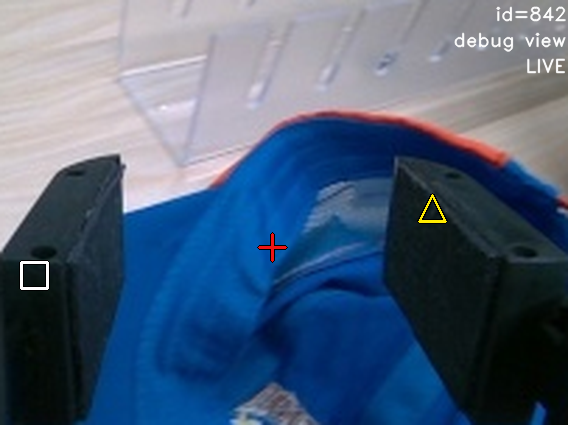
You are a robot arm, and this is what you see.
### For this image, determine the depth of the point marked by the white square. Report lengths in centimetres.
About 7.5cm.

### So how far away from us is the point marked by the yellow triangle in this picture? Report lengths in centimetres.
About 9.8cm.

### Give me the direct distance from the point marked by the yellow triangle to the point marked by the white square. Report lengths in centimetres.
About 6.0cm.

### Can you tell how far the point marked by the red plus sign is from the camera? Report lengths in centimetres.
About 19.6cm.

